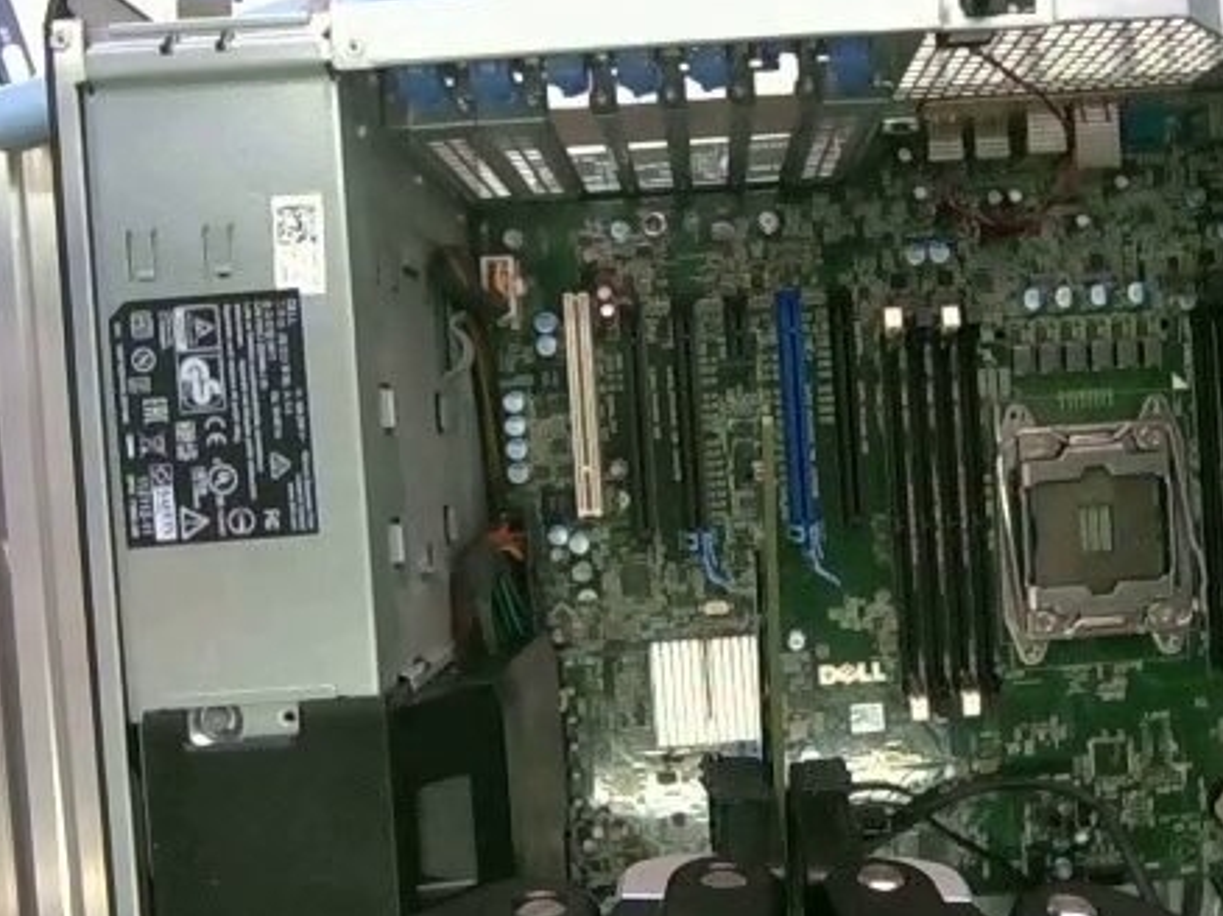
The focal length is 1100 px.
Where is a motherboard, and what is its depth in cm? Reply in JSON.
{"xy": [1009, 367], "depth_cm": 43.8}
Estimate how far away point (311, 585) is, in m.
0.288
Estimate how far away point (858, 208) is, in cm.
43.7
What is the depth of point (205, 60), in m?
0.281
